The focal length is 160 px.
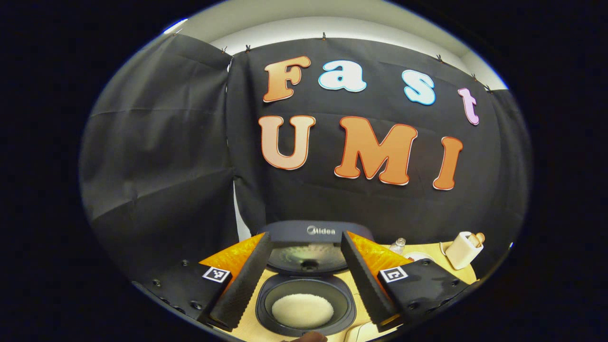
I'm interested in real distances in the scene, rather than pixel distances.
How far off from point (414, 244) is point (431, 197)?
330mm

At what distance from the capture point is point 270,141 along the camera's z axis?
2.560ft

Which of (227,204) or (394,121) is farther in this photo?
(227,204)

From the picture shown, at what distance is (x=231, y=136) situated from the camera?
33.23 inches

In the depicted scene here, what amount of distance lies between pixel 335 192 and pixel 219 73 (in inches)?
42.72

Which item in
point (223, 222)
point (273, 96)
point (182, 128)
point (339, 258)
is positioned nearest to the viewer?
point (339, 258)

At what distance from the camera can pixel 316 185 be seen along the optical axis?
28.85 inches

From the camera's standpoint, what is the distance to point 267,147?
79.7cm

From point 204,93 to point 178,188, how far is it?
23.24 inches

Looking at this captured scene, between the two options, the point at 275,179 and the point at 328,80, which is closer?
the point at 328,80

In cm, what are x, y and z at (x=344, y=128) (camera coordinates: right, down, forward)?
(18.1, -22.7, 62.3)

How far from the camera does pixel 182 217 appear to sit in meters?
0.519

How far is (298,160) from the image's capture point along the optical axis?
74.3cm

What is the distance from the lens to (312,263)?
28.4 centimetres

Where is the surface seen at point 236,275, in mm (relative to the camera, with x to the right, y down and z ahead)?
(-44, 76, 71)

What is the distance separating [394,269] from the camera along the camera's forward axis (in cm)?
6.5

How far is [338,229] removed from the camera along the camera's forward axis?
0.199 metres

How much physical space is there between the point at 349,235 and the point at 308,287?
0.321 m

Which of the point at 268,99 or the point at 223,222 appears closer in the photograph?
the point at 268,99

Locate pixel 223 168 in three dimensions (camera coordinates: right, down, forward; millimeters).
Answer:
(-480, -37, 826)

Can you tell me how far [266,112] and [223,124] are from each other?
0.969 feet

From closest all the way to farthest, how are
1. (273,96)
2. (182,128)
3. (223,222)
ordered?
(182,128) < (273,96) < (223,222)

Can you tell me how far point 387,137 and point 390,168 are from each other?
0.512 feet
